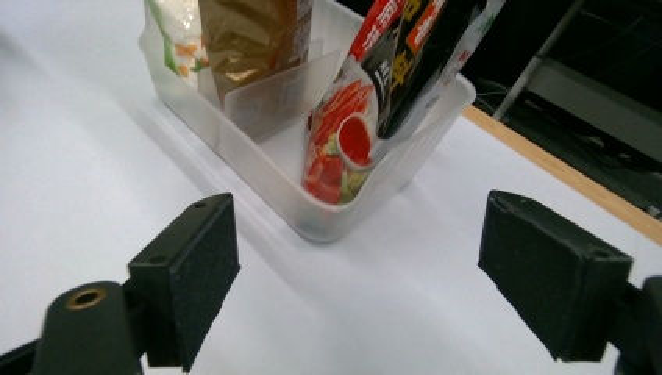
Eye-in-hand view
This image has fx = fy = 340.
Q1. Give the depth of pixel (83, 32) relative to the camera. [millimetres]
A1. 343 millimetres

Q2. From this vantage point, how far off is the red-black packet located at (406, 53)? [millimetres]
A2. 150 millimetres

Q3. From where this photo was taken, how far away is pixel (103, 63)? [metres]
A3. 0.318 metres

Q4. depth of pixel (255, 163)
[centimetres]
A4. 22.1 centimetres

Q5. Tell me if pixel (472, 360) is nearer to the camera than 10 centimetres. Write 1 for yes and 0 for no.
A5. 0

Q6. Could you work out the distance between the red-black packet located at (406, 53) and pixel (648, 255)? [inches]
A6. 12.4 inches

